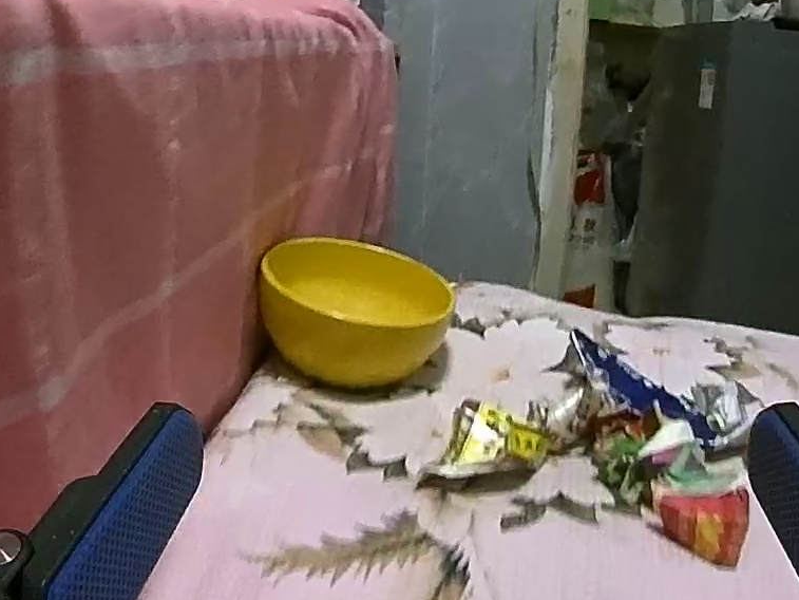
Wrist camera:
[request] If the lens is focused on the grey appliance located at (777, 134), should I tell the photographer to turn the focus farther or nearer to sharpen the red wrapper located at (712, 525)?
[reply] Nearer.
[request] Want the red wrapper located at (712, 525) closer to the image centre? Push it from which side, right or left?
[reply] Right.
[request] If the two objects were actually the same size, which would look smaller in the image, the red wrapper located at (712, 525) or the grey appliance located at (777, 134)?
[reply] The grey appliance.
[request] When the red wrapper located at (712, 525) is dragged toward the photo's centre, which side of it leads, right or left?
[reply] Left.
